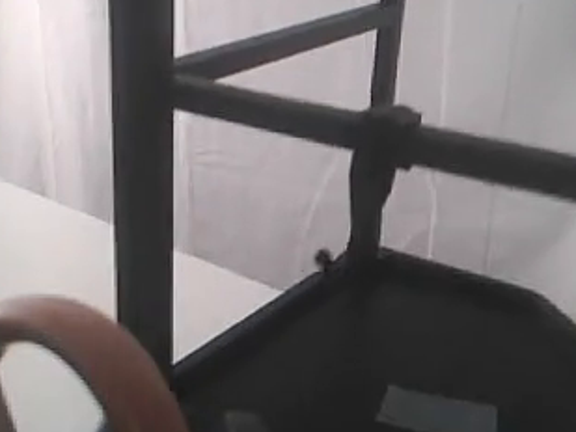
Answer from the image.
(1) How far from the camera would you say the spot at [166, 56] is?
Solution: around 12.1 inches
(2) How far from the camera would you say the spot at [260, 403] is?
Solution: around 15.8 inches
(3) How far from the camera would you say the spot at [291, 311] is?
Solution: around 18.7 inches
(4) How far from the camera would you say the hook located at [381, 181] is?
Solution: around 10.6 inches
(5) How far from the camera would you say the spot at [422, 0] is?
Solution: around 31.8 inches
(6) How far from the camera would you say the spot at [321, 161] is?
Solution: around 37.5 inches
